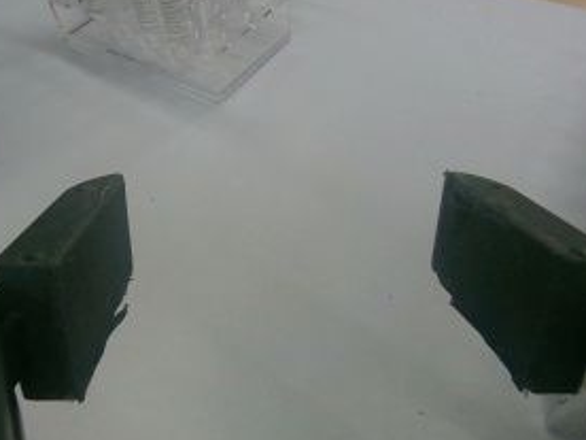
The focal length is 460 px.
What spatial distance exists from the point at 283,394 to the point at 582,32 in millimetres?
302

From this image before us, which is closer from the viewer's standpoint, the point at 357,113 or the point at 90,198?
the point at 90,198

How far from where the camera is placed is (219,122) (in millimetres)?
271

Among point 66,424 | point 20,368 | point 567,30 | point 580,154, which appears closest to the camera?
point 20,368

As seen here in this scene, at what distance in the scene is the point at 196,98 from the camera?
0.284 meters

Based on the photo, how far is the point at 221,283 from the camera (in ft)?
0.678

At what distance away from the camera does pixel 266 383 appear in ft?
0.593

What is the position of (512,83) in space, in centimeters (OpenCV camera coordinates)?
(13.0, -8.2, 28.6)

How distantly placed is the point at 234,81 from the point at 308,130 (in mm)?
61

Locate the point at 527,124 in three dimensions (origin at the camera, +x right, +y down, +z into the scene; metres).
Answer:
(0.129, -0.053, 0.266)

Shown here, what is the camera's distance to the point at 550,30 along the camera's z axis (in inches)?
12.48

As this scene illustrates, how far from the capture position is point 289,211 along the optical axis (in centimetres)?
23.1

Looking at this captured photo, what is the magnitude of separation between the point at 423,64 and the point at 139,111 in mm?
182

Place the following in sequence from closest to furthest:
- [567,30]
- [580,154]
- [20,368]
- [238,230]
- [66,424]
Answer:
[20,368] < [66,424] < [238,230] < [580,154] < [567,30]

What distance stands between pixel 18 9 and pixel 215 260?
12.18 inches

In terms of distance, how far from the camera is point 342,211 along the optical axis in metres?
0.230

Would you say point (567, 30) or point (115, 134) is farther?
point (567, 30)

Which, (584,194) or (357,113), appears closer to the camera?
(584,194)

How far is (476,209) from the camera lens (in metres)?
0.090

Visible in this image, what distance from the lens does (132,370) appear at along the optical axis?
0.183 m

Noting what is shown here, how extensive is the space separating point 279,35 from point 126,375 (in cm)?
23.7

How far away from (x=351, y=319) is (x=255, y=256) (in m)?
0.052

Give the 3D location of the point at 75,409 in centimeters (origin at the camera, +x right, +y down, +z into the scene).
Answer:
(-8.5, 7.4, 17.3)
